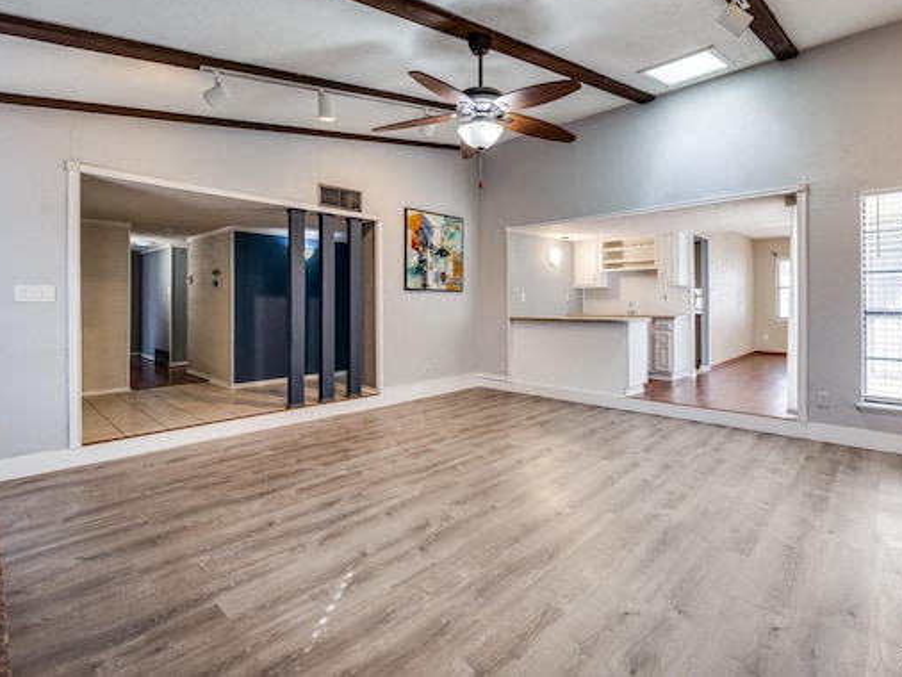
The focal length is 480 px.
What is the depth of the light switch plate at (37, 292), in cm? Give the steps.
Endpoints: (13, 293), (56, 293)
True size ≈ 31.2 cm
Size in the image = 56 - 13 = 43 px
Depth = focal length * true size / size in the image = 480 * 31.2 / 43 = 348.3 cm
